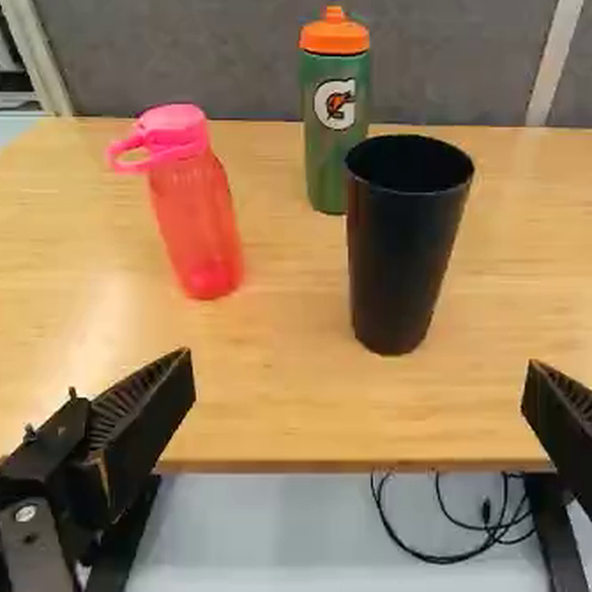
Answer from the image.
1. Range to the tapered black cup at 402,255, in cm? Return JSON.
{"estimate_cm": 29.2}
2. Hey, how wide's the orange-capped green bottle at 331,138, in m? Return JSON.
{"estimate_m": 0.073}
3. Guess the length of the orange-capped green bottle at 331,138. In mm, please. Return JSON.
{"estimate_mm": 224}
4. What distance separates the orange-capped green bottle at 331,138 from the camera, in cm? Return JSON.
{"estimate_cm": 46.9}
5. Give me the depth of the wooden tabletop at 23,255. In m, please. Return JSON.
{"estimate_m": 0.463}
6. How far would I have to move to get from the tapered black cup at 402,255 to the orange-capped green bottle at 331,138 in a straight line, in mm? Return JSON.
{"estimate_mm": 232}
